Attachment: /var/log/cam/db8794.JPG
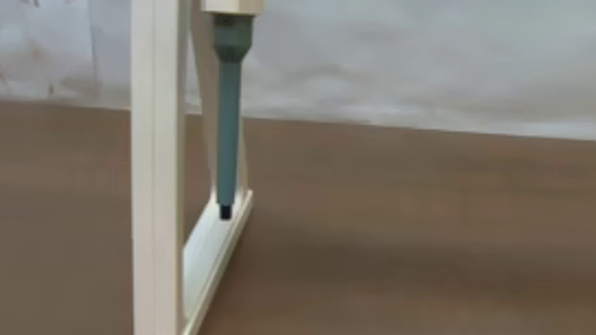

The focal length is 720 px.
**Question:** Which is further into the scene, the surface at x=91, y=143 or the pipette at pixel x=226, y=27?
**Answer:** The surface at x=91, y=143.

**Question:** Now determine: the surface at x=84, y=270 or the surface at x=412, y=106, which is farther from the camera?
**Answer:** The surface at x=412, y=106.

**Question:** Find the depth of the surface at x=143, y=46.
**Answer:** 33.1 cm.

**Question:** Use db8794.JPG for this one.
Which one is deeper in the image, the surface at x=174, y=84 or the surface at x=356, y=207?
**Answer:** The surface at x=356, y=207.

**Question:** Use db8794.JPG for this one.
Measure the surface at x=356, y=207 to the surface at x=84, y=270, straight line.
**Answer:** 18.3 cm.

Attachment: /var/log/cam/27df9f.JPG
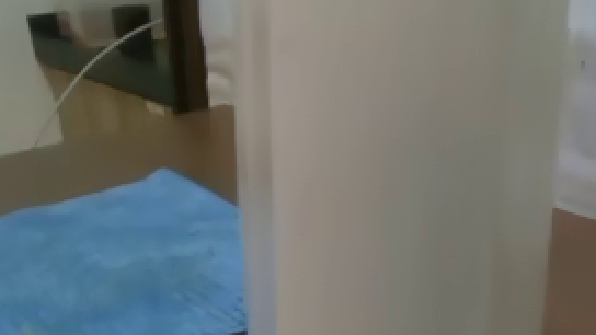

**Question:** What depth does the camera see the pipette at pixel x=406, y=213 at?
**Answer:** 5.4 cm.

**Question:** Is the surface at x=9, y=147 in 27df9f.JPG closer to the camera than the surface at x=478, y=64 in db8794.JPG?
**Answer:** No.

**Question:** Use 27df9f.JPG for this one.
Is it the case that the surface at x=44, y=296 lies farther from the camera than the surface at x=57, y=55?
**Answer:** No.

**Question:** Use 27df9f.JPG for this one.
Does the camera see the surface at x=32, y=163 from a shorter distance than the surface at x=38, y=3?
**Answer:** Yes.

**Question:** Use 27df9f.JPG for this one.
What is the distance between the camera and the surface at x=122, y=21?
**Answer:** 148.6 cm.

